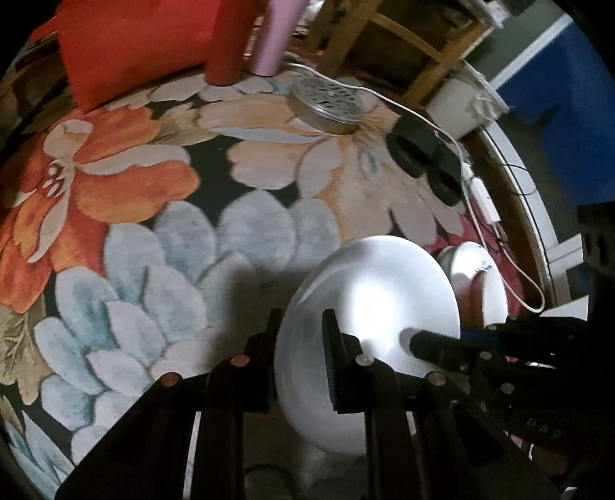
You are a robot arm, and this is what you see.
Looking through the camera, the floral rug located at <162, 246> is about 19.3cm away.
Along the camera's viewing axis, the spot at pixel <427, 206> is 37.8cm out.
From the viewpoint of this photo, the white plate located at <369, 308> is 14.1cm away.
